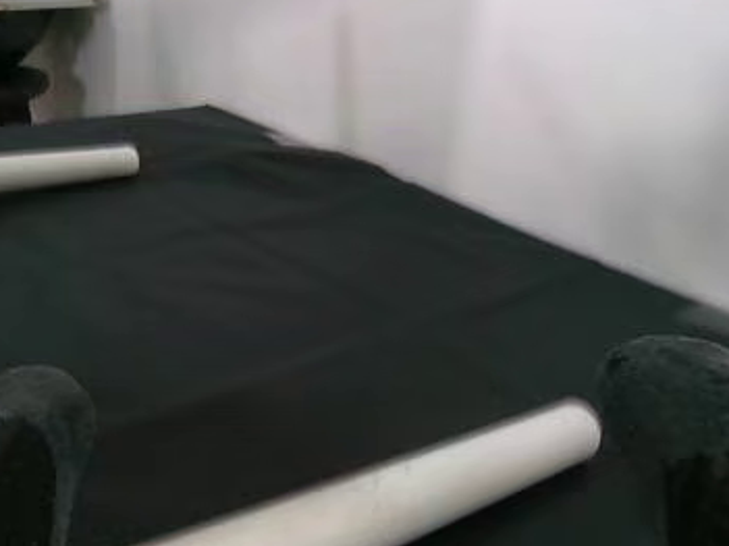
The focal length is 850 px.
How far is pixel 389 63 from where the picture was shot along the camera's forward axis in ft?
2.745

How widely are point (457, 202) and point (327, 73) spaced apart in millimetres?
214

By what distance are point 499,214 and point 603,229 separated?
0.107 meters

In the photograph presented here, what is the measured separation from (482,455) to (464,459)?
1.1 cm

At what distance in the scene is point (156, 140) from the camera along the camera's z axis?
2.911 ft

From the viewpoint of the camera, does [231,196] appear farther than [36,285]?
Yes

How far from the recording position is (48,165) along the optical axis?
2.447 feet

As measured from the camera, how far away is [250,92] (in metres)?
1.007

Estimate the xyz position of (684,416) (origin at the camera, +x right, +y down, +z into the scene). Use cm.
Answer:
(3.0, 1.4, 8.3)

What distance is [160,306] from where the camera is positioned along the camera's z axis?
1.815 feet

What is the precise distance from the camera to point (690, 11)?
0.602 m

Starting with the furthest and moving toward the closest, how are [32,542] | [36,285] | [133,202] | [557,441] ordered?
1. [133,202]
2. [36,285]
3. [557,441]
4. [32,542]

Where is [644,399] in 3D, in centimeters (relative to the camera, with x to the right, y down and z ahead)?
(2.9, 1.3, 9.1)

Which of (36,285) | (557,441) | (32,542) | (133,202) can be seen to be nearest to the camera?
(32,542)

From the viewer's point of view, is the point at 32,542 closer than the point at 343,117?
Yes

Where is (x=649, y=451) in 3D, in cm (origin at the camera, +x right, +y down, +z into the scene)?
(2.9, 1.8, 9.0)

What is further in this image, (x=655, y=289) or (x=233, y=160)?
(x=233, y=160)

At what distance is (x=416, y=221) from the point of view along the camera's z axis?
0.740m

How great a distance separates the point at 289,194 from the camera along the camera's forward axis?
2.559 feet

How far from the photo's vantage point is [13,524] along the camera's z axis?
0.238 feet

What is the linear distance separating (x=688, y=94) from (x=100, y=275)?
0.430m

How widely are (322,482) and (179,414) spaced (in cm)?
9.2

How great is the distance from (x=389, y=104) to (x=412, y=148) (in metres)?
0.050
